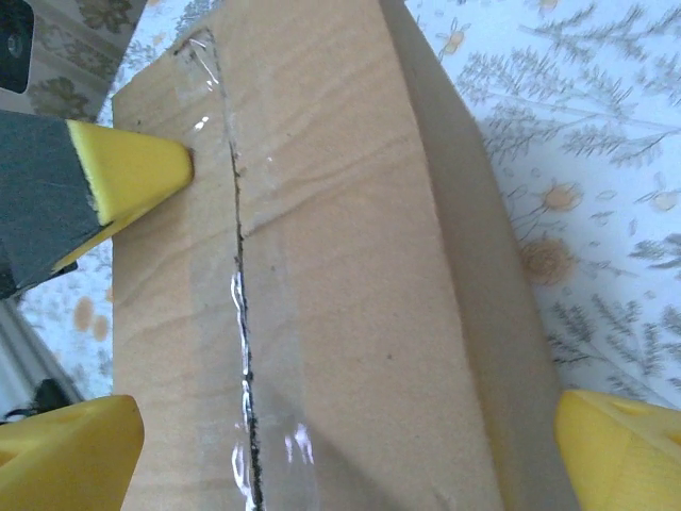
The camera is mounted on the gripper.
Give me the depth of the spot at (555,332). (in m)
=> 0.228 meters.
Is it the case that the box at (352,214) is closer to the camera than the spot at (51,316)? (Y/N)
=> Y.
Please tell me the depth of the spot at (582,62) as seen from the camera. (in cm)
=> 24.6 centimeters.
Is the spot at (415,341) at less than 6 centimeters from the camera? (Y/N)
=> N.
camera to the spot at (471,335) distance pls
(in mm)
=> 94 millimeters.
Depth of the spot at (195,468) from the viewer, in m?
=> 0.124 meters.
